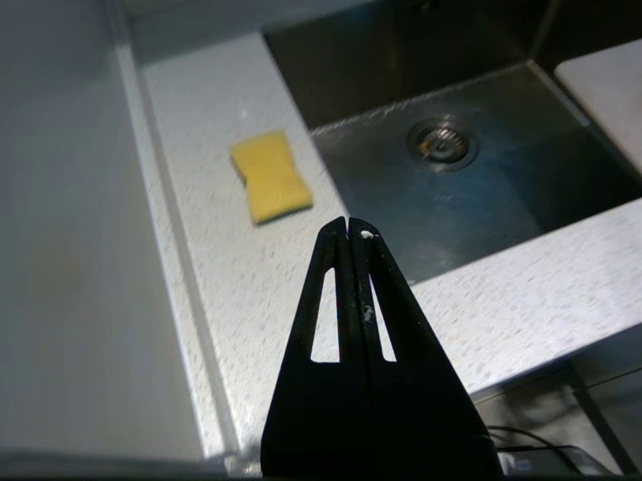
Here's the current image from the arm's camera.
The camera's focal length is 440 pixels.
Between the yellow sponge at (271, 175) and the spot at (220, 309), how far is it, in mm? 143 mm
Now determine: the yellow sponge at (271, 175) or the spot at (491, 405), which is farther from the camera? The spot at (491, 405)
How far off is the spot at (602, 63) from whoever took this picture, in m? 0.520 m
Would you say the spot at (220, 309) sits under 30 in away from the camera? Yes
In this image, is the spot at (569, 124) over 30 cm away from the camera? Yes
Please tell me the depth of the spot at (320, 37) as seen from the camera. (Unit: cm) 63.5 cm
